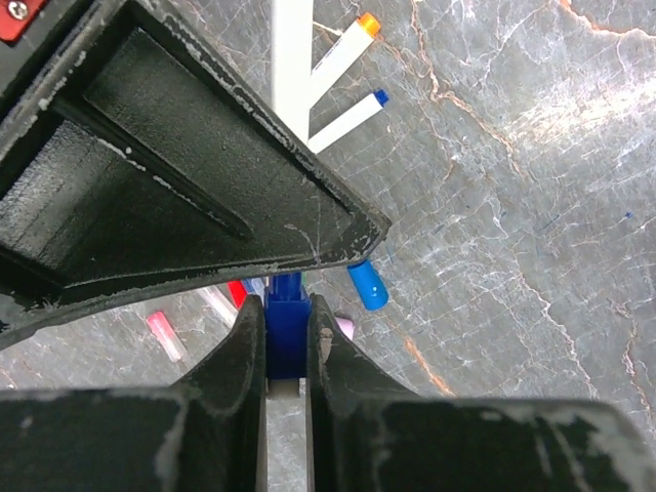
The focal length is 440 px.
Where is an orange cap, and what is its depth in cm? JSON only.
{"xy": [371, 28], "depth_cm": 21.7}
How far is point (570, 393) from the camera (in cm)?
27.8
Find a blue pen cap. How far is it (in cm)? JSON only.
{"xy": [371, 291], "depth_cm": 26.9}
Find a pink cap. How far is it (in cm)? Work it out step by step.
Position in the image: (157, 322)
Endpoints: (153, 315), (180, 359)
Apparent size = √((180 − 153)² + (359 − 315)²) = 52 px
Actual size ≈ 4.1 cm
Depth = focal length × actual size / apparent size = 440 × 4.1 / 52 = 34.7 cm
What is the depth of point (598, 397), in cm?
27.5
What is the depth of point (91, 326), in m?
0.364
